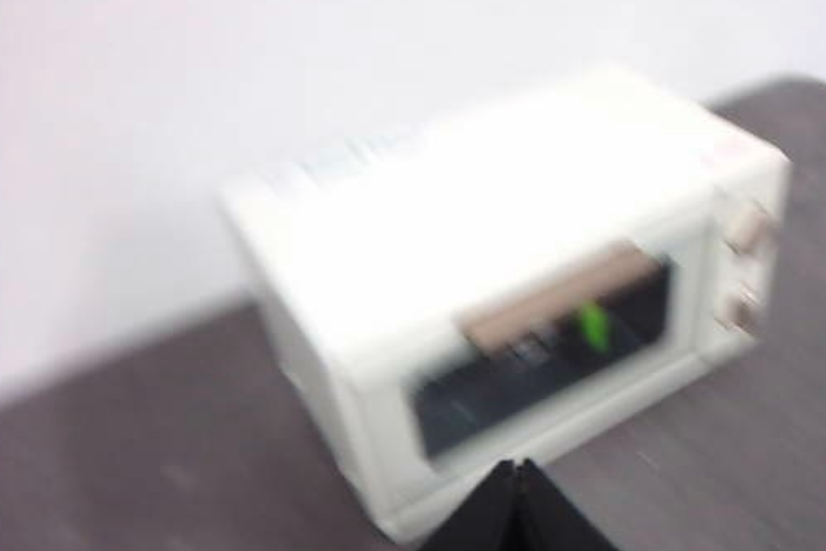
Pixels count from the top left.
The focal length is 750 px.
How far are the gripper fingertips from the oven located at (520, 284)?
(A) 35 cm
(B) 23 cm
A
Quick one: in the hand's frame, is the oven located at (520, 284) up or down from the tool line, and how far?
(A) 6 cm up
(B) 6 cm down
B
